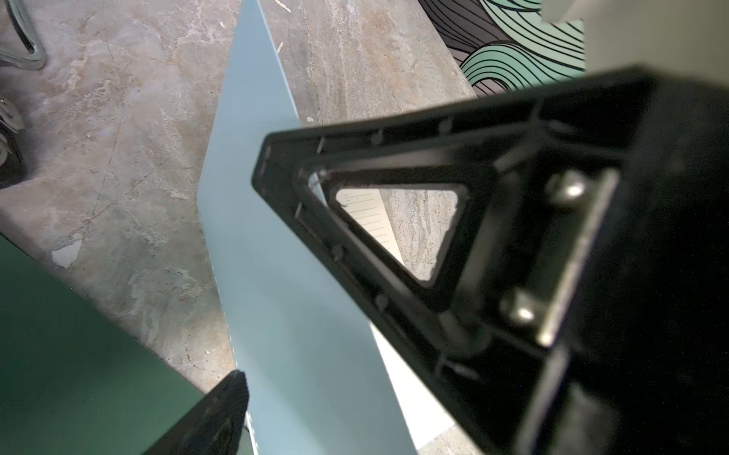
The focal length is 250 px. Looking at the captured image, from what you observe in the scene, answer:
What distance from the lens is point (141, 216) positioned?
21.7 cm

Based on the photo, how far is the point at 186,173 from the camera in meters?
0.239

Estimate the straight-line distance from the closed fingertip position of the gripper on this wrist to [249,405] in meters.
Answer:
0.143

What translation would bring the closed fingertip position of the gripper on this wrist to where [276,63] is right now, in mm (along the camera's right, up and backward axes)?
(-32, 110, -1)

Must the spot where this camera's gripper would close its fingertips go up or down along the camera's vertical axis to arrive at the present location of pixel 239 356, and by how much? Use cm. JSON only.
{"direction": "down", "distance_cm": 4.0}

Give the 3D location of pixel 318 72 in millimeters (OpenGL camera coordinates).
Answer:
(-54, 193, -331)

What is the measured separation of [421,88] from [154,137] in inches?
13.72

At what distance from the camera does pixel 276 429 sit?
152mm

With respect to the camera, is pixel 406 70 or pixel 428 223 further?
pixel 406 70

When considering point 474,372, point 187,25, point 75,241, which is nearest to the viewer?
point 474,372

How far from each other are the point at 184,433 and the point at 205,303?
0.171 metres

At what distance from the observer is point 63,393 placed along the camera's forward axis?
0.169m

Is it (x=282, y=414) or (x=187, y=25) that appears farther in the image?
(x=187, y=25)

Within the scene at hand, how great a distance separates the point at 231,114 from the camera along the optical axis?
0.134 metres

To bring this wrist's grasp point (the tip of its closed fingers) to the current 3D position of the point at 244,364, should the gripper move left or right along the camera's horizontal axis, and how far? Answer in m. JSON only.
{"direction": "left", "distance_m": 0.084}

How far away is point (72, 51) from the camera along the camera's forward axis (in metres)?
0.237

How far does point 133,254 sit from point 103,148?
0.313 feet

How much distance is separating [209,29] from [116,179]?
0.641 feet

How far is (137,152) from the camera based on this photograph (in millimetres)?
230

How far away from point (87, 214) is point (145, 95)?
0.394 ft

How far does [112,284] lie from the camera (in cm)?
19.7

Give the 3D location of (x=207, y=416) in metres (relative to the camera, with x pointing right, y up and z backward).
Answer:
(-0.043, -0.049, -0.071)

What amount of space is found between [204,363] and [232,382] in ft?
0.492

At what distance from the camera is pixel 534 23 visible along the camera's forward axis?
1.319 feet

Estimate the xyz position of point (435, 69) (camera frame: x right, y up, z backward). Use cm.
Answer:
(12.4, 24.9, -42.1)

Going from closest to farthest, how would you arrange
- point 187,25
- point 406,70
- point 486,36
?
1. point 187,25
2. point 406,70
3. point 486,36

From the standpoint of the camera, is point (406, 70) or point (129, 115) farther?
point (406, 70)
